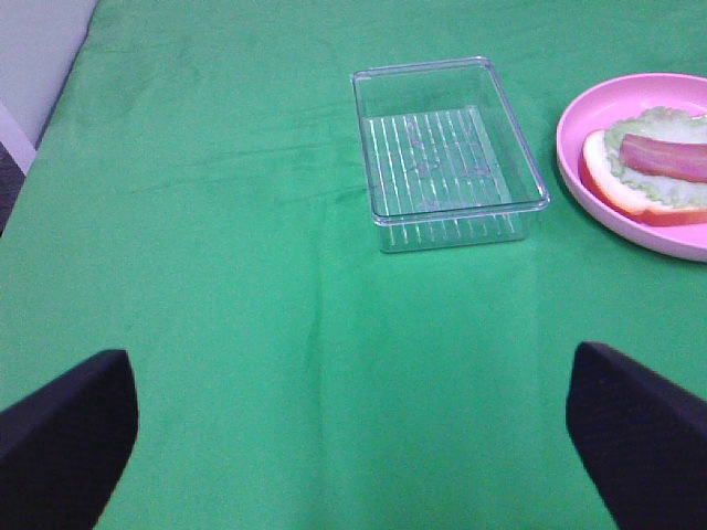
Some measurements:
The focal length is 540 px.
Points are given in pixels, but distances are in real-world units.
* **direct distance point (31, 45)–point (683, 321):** 64.7 cm
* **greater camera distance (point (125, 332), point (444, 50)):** Point (444, 50)
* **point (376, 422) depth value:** 35.9 cm
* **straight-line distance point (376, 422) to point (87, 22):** 61.7 cm
